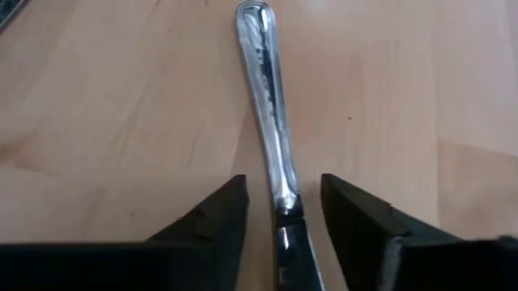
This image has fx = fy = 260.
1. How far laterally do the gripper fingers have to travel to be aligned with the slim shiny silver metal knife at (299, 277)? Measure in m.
Right: 0.004 metres.
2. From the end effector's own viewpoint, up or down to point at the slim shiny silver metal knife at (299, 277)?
Down.
